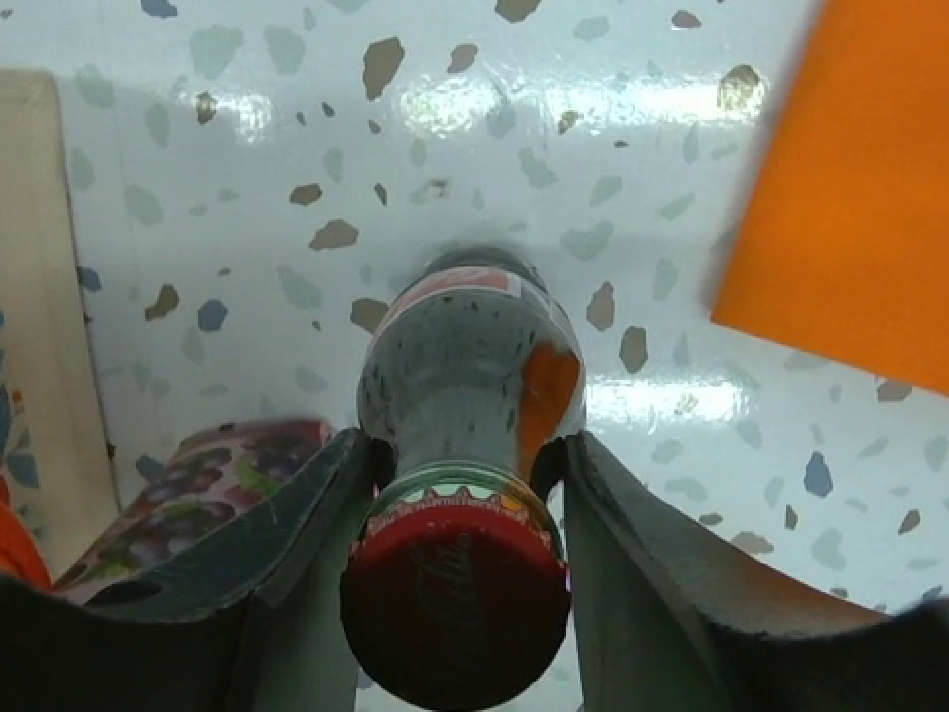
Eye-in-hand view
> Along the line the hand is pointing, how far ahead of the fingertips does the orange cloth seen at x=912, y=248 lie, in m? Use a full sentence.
Counting only the direction the gripper points, the orange cloth seen at x=912, y=248 is ahead of the jaw tips by 0.135 m.
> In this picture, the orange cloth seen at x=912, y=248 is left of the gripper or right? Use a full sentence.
To center on the orange cloth seen at x=912, y=248, the arm must translate right.
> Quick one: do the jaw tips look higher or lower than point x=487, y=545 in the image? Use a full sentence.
The jaw tips are higher in the image.
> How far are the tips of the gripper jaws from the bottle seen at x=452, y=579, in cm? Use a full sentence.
The distance from the fingertips to the bottle seen at x=452, y=579 is 4.7 cm.
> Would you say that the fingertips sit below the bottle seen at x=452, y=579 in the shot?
No.
